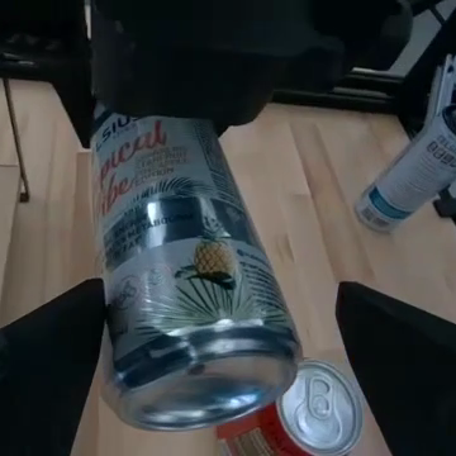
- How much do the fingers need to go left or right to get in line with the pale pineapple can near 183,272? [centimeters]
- Should be 1.3 cm left.
